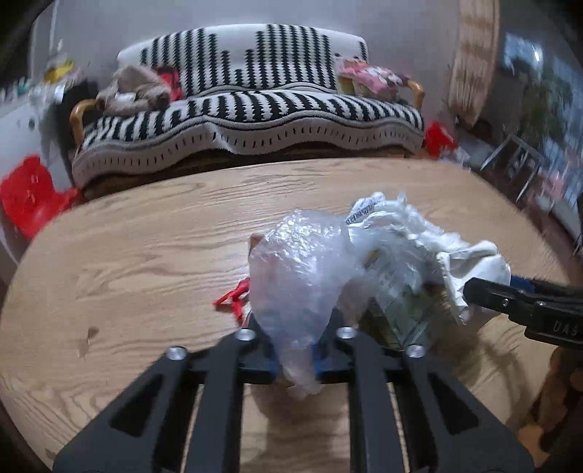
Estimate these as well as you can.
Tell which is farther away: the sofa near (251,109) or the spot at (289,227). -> sofa near (251,109)
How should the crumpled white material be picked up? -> Pinch a raised fold gently, then lift.
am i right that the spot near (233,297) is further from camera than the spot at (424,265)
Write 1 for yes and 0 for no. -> 1
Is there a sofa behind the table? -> Yes, a sofa with a black-and-white patterned cover is behind the table.
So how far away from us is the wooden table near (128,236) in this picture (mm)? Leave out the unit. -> 245
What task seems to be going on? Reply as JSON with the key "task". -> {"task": "picking up crumpled items from a table with grippers"}
